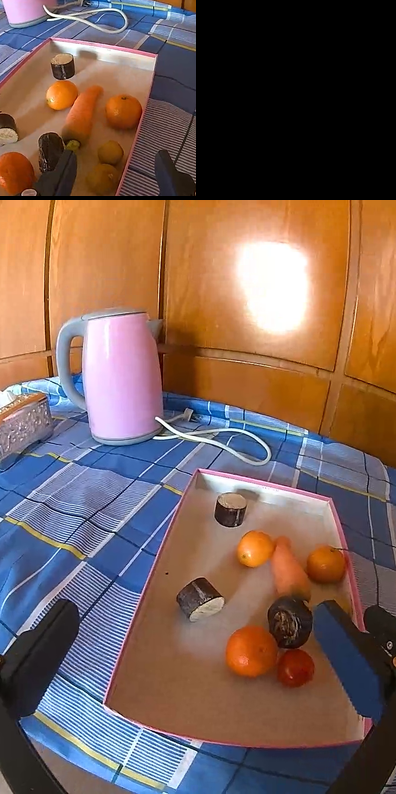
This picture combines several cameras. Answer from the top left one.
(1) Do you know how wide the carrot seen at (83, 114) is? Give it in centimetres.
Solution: 2.6 cm
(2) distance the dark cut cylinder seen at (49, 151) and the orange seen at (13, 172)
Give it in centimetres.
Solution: 4.0 cm
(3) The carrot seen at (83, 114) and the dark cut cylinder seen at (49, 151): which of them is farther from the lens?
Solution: the carrot
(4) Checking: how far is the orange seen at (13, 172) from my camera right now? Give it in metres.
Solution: 0.156 m
